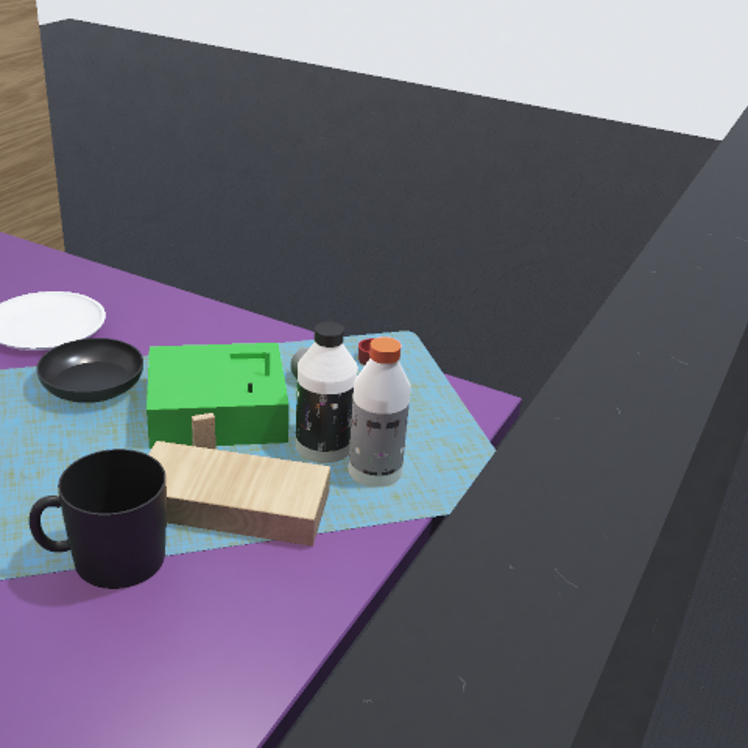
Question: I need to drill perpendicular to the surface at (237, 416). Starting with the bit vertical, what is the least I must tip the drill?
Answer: About 90°

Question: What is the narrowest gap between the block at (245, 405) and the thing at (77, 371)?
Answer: About 0.3 inches

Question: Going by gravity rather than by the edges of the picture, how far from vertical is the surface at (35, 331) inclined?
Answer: About 90°

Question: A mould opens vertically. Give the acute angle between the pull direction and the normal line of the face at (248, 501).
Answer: About 2°

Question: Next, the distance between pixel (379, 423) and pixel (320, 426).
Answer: About 3.0 inches

